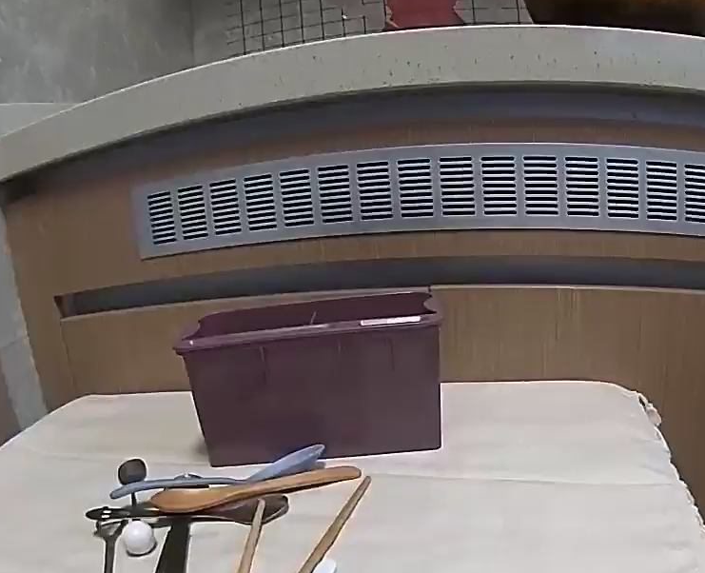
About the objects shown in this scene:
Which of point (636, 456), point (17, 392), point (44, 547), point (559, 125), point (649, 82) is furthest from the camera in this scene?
point (17, 392)

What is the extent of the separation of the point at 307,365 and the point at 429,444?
10.7cm

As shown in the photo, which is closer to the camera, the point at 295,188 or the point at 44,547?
the point at 44,547

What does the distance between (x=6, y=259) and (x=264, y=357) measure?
44.6 cm

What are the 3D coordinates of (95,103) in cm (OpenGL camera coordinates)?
(-26.3, 20.5, -55.5)

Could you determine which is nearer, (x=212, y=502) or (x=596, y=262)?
(x=212, y=502)

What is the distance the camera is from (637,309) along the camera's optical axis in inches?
19.60

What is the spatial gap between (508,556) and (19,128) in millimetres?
720

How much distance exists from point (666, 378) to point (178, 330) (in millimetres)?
500

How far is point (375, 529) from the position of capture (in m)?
0.323

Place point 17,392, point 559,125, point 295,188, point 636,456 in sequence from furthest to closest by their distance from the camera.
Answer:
point 17,392 > point 295,188 > point 559,125 > point 636,456

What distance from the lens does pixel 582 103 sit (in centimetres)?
47.8

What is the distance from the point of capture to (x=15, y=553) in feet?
1.057

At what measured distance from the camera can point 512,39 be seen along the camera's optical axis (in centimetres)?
45.8

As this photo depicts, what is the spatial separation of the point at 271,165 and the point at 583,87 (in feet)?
0.951

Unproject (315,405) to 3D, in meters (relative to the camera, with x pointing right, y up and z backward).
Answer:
(-0.027, -0.084, -0.410)

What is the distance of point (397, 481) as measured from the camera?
1.234ft

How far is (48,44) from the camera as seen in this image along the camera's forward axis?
705mm

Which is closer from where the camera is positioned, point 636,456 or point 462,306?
point 636,456

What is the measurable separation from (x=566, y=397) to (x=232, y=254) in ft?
1.134

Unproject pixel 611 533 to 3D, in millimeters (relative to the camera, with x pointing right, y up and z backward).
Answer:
(148, -134, -288)

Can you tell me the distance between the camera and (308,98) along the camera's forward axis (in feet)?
1.673

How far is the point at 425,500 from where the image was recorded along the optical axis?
0.348m
